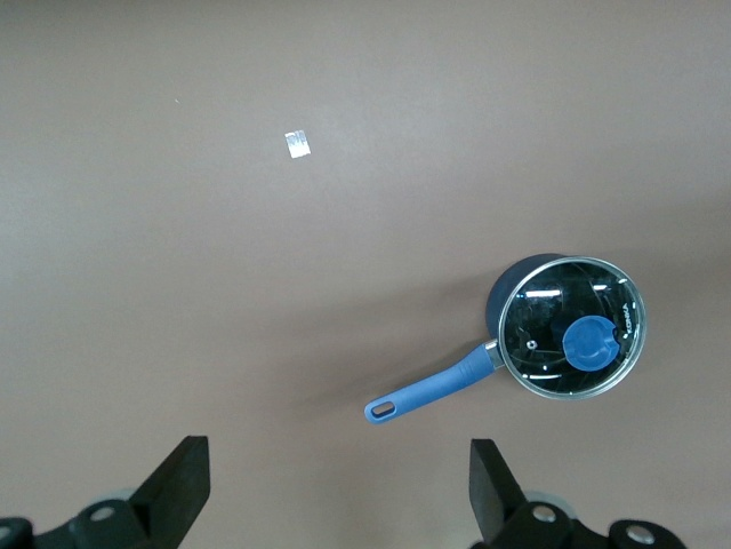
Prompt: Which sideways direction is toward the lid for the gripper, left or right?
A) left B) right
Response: B)

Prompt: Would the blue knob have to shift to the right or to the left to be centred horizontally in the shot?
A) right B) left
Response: B)

